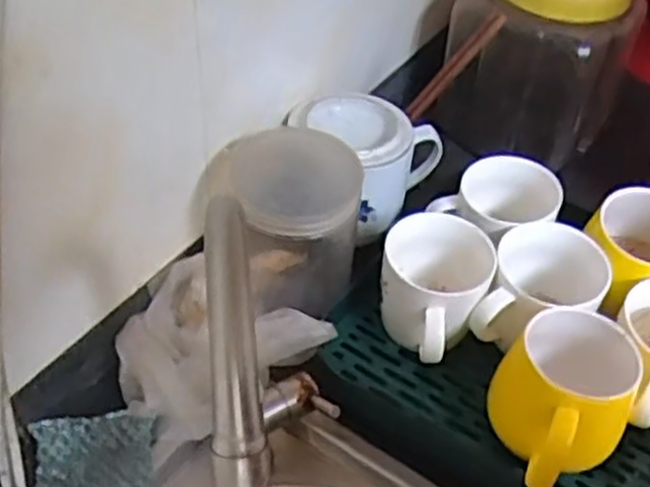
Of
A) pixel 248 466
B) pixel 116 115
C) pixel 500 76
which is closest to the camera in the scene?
pixel 248 466

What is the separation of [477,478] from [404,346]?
0.115 meters

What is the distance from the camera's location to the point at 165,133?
1.761ft

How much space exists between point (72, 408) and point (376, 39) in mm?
480

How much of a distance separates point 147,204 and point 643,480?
1.316ft

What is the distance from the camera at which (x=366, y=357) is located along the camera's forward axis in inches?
23.92

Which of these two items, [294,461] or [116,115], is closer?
[116,115]

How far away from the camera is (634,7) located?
71.1 centimetres

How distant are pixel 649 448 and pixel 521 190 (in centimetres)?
22.9

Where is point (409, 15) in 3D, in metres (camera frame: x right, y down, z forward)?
(0.087, -0.234, 0.808)

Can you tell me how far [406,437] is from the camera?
564mm

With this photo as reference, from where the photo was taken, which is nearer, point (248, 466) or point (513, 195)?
point (248, 466)

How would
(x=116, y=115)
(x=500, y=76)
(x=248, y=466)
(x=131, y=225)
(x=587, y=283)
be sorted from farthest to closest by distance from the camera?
1. (x=500, y=76)
2. (x=587, y=283)
3. (x=131, y=225)
4. (x=116, y=115)
5. (x=248, y=466)

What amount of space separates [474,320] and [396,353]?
70 mm

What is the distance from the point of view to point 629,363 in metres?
0.537

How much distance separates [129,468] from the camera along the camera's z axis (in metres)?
0.546

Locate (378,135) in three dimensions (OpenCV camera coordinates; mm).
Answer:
(45, -91, 660)

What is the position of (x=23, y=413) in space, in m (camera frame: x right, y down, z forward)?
(-0.212, 0.120, 0.554)

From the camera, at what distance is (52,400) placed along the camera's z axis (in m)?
0.565

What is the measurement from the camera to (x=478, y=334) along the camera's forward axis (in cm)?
58.1

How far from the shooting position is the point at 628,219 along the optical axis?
2.071 ft

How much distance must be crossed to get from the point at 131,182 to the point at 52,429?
7.40 inches

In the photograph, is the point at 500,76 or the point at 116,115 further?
the point at 500,76
